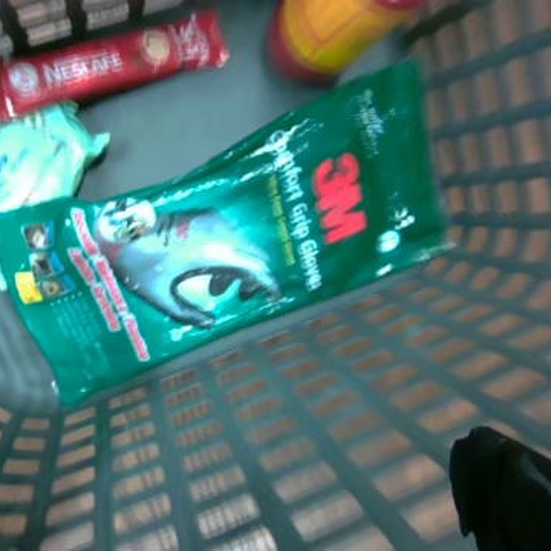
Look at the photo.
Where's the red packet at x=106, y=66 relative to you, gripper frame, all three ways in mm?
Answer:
left: 71; up: 54; forward: 251
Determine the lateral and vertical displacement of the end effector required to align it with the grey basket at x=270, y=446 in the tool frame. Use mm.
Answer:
right: 23; down: 109
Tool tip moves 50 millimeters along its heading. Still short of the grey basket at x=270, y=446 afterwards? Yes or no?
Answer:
Yes.
